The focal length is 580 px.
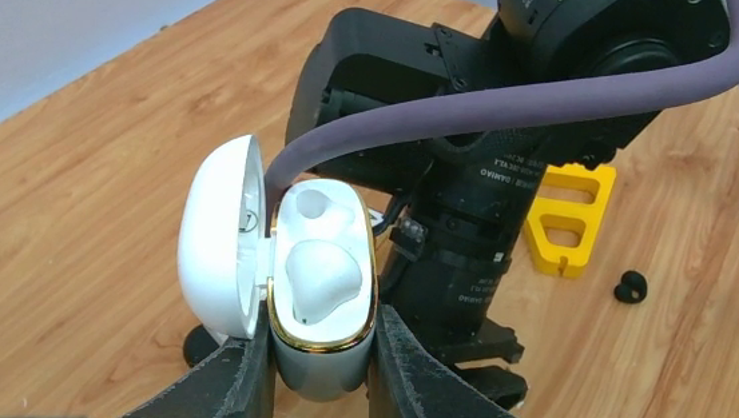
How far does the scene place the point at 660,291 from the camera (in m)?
0.457

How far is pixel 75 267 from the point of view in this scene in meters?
0.454

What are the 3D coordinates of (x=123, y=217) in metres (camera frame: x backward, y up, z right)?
(-0.494, -0.007, -0.216)

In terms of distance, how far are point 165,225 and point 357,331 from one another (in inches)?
16.39

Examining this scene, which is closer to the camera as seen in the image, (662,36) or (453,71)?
(662,36)

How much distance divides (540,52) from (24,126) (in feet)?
1.812

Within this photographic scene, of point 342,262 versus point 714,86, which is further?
point 714,86

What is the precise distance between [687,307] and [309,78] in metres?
0.359

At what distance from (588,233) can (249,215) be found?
409 mm

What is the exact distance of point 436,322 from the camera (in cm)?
27.8

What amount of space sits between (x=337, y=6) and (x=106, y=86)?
31.1 cm

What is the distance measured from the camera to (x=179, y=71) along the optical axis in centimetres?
65.3

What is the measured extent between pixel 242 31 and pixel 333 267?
2.168 feet

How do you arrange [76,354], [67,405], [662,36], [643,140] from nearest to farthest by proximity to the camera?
1. [662,36]
2. [67,405]
3. [76,354]
4. [643,140]

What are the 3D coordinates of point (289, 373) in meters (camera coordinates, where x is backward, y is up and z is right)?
(-0.114, -0.033, -0.016)

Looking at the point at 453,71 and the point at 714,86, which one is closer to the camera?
the point at 714,86

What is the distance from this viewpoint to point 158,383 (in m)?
0.385

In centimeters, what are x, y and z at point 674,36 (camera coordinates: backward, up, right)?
(-21.2, 6.0, 10.5)

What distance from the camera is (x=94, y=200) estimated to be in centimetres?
50.7

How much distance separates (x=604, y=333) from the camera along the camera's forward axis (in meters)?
0.428

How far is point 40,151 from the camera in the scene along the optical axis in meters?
0.553

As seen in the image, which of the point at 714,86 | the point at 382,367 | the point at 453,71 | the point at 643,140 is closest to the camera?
the point at 382,367

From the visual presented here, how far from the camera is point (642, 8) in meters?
0.203
